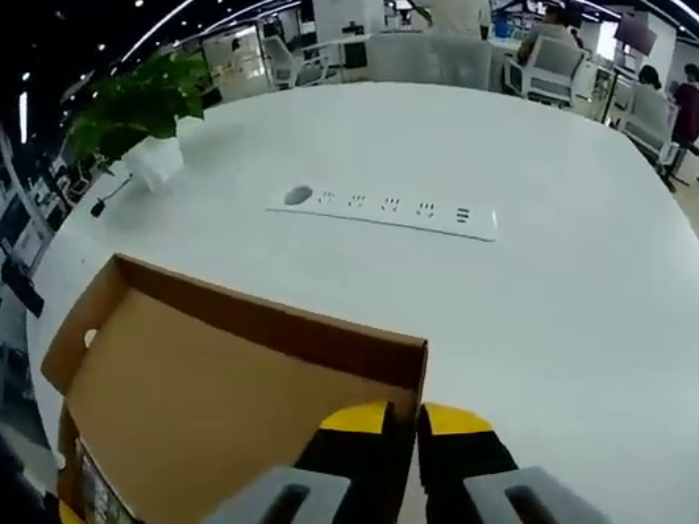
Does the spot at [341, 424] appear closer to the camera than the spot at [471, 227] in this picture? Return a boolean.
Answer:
true
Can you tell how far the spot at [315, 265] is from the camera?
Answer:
approx. 28.7cm
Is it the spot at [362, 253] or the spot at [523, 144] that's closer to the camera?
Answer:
the spot at [362, 253]
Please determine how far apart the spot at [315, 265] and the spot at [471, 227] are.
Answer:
approx. 17.5cm
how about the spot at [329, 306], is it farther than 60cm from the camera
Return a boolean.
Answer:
false
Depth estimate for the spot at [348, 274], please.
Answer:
approx. 27.1cm
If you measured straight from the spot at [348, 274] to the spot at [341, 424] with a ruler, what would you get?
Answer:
approx. 19.2cm
